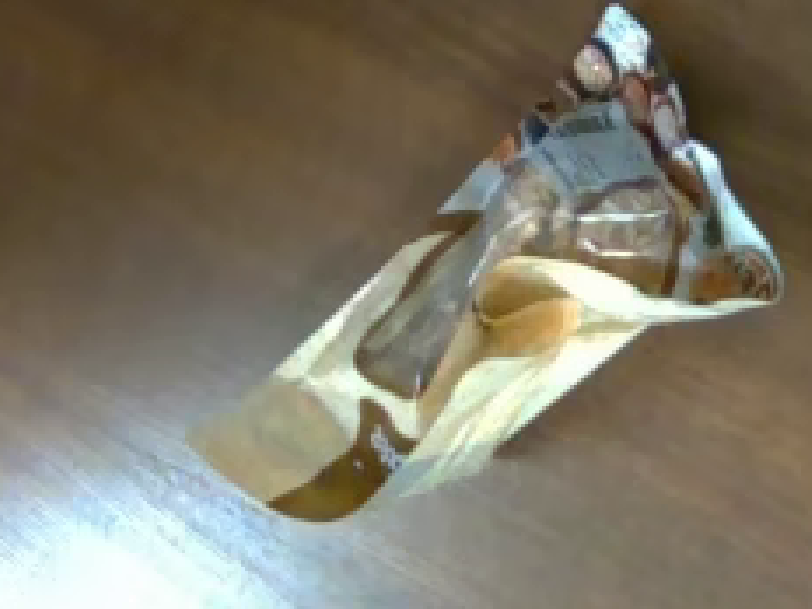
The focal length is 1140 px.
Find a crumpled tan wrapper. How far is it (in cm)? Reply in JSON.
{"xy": [505, 302], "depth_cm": 38.5}
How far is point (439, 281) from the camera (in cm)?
41.7
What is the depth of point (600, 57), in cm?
41.9
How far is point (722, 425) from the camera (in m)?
0.401
